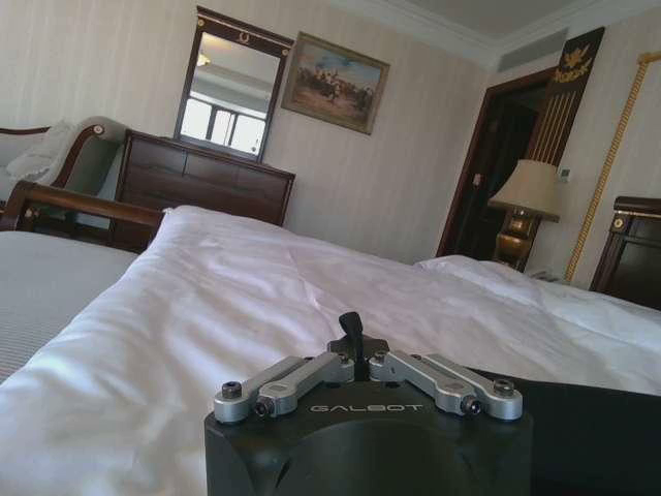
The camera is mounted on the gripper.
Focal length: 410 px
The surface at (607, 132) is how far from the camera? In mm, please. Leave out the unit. 2361
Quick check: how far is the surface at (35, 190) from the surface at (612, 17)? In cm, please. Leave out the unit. 320.2
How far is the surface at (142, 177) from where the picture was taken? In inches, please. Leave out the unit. 107.5
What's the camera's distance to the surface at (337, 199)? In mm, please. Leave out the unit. 3569
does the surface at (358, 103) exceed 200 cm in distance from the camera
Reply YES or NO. YES
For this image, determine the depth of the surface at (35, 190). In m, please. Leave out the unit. 1.323
